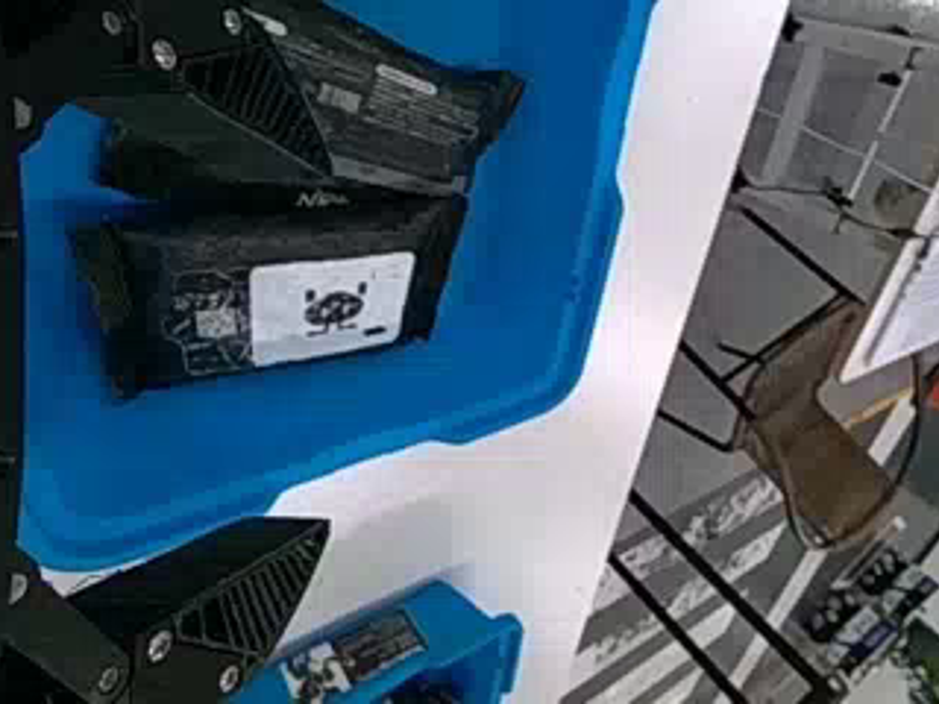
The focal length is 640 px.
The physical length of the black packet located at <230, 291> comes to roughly 0.141 m.
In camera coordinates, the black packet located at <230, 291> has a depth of 0.243 m.
